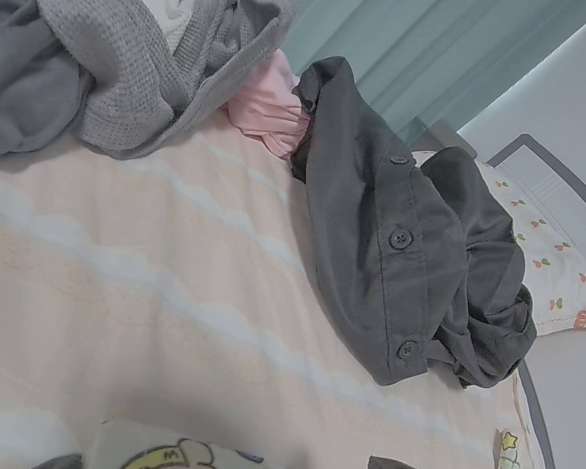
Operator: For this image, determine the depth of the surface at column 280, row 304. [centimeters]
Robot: That's 17.1 cm.
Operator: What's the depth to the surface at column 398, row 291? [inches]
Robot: It's roughly 7.2 in from the lens.
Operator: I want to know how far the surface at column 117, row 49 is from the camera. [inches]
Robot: Depth: 4.9 in.
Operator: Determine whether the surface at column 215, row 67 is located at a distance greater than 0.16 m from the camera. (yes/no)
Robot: yes
